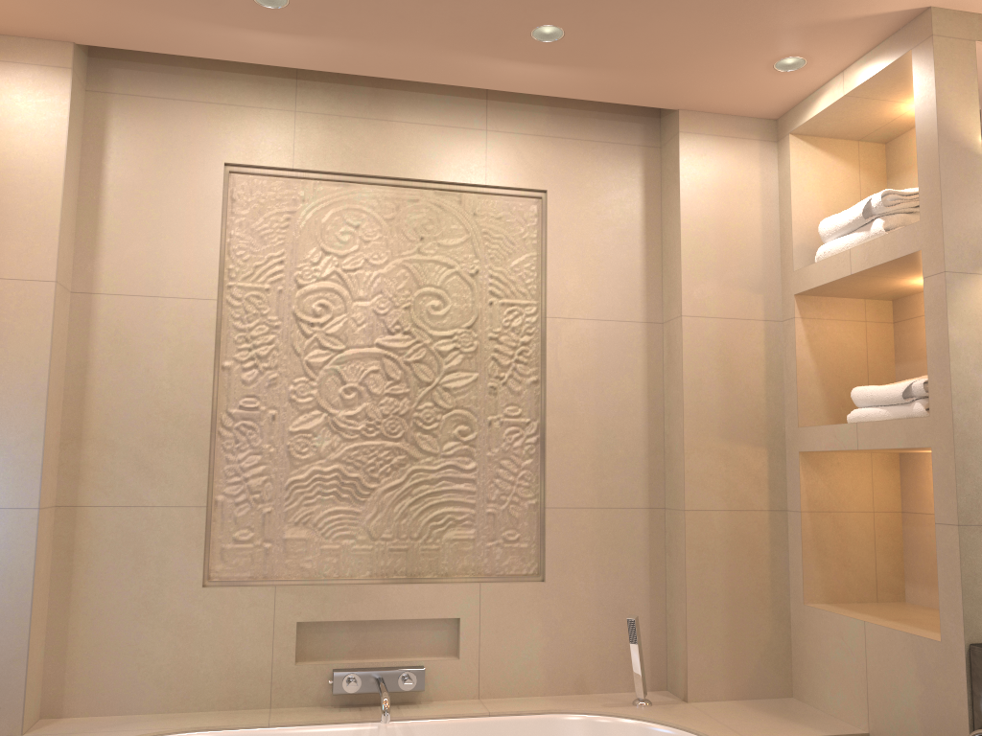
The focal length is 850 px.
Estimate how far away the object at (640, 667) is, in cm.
265.0
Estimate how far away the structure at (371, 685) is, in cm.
250.7
